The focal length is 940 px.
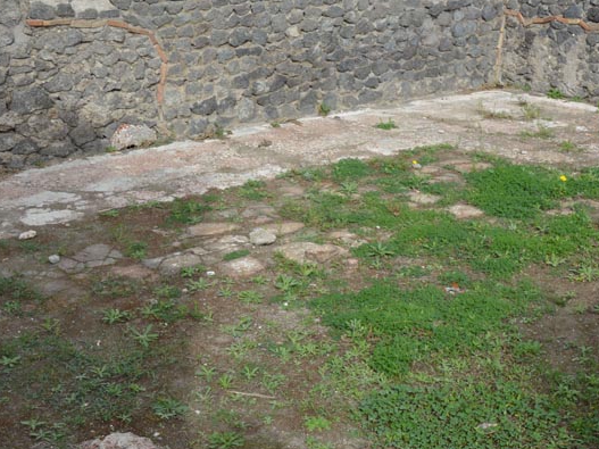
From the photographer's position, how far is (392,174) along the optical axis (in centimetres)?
708

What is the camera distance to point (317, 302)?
16.1 feet

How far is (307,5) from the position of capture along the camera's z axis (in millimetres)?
8779

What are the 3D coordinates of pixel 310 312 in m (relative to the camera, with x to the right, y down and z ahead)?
(0.06, 0.45, 4.84)

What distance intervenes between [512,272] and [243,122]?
3833 millimetres

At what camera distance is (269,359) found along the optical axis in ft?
14.4

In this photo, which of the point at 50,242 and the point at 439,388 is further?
the point at 50,242

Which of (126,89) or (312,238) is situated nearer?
(312,238)

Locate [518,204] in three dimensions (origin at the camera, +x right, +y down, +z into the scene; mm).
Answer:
(1493, -141, 6345)

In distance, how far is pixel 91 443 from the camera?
3.73 m

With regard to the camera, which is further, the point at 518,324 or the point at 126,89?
the point at 126,89

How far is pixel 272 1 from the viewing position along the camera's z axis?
8.54 meters

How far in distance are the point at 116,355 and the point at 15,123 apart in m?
3.32

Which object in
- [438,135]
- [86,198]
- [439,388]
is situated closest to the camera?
[439,388]

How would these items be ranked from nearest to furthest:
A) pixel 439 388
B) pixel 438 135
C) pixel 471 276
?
pixel 439 388 < pixel 471 276 < pixel 438 135

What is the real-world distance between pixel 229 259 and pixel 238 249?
0.53 feet

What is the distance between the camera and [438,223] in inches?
235

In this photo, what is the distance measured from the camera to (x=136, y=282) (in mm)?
5236

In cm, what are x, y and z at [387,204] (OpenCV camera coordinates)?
(60, -14, 640)

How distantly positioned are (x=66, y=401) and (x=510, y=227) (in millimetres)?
3084

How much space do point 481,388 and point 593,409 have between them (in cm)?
49

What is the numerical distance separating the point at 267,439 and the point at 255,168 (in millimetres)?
3747

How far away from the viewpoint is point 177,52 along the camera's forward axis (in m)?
8.02
